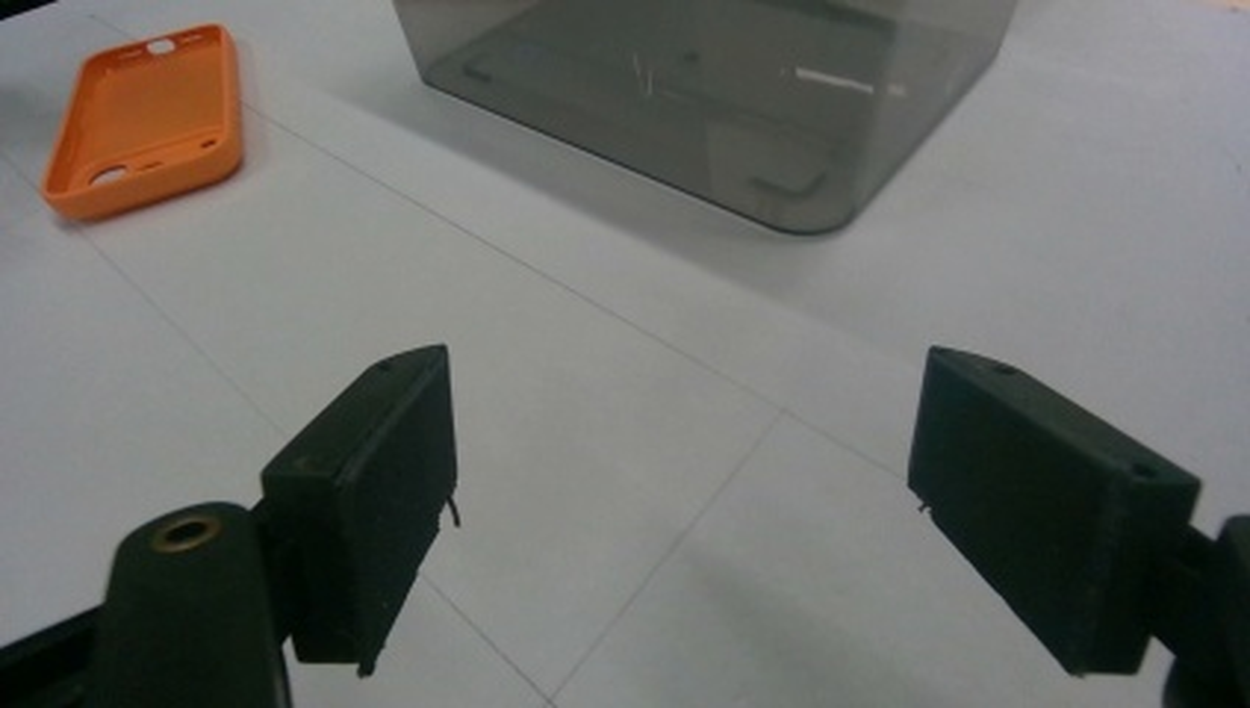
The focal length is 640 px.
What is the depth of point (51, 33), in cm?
38.9
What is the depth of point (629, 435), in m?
0.18
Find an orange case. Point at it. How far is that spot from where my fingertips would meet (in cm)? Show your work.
Where the fingertips would meet: pixel (674, 390), depth ≈ 11.2 cm
Orange case: pixel (148, 143), depth ≈ 29.7 cm
Ahead = object depth - fingertip depth = 29.7 - 11.2 = 18.5 cm
Right of the fingertips ≈ -23.0 cm
Down from the fingertips ≈ -10.4 cm
Distance = √(ahead² + right² + down²) = √(18.5² + (-23.0)² + (-10.4)²) = 31.3 cm
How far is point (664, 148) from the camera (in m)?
0.23
